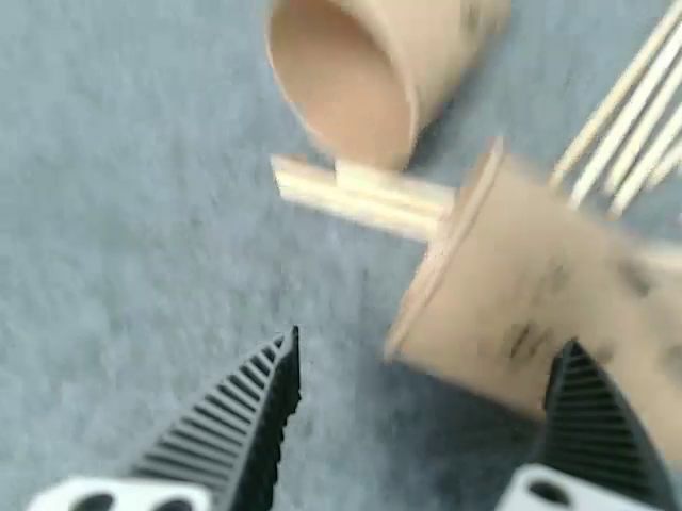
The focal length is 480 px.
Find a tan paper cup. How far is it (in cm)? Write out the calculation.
Pixel: (522, 276)
Edges: (529, 412), (604, 227)
Size in pixels = √((604 - 529)² + (412 - 227)²) = 200 px
Actual size ≈ 4.8 cm
Depth = focal length × actual size / size in pixels = 480 × 4.8 / 200 = 11.5 cm
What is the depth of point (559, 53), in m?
0.206
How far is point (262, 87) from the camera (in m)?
0.210
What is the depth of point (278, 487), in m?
0.159
